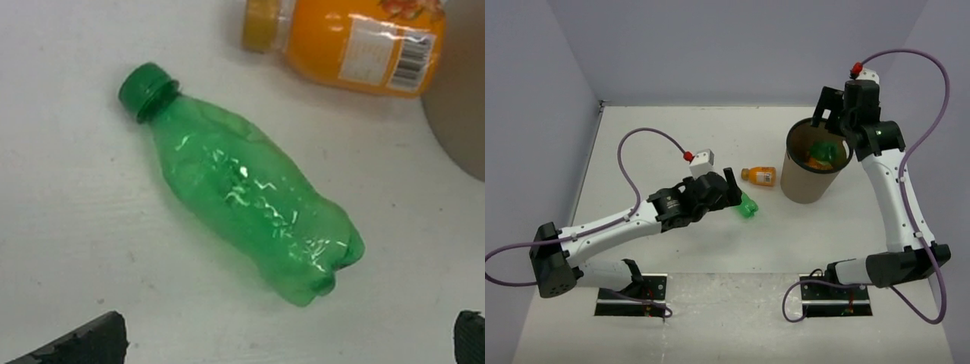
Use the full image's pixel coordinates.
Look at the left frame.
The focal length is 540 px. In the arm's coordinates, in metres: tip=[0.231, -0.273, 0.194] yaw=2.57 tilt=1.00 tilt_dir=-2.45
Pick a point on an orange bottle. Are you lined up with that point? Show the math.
Orange bottle: at (346, 36)
Going straight down, the gripper lands at: (159, 331)
Error right in the image ~ 0.088 m
Error up in the image ~ 0.170 m
Image right, in the arm's axes = (cos(yaw), sin(yaw)) = (cos(2.57), sin(2.57)) = (-0.841, 0.541)
Image up, in the arm's axes = (-sin(yaw), cos(yaw)) = (-0.541, -0.841)
Move = error right * image right + error up * image up = 0.088 * (-0.841, 0.541) + 0.170 * (-0.541, -0.841) = (-0.166, -0.095) m
New position = tip + move = (0.231, -0.273) + (-0.166, -0.095) = (0.065, -0.368) m
Length of the move = sqrt((-0.166)**2 + (-0.095)**2) = 0.191 m
Lined up (within 0.02 m)? 0.191 >= 0.02, so no
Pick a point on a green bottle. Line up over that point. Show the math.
Green bottle: at (242, 192)
Going straight down, the gripper lands at: (159, 331)
Error right in the image ~ 0.033 m
Error up in the image ~ 0.076 m
Image right, in the arm's axes = (cos(yaw), sin(yaw)) = (cos(2.57), sin(2.57)) = (-0.841, 0.541)
Image up, in the arm's axes = (-sin(yaw), cos(yaw)) = (-0.541, -0.841)
Move = error right * image right + error up * image up = 0.033 * (-0.841, 0.541) + 0.076 * (-0.541, -0.841) = (-0.069, -0.046) m
New position = tip + move = (0.231, -0.273) + (-0.069, -0.046) = (0.162, -0.319) m
Length of the move = sqrt((-0.069)**2 + (-0.046)**2) = 0.083 m
Lined up before the move (within 0.02 m)? 0.083 >= 0.02, so no
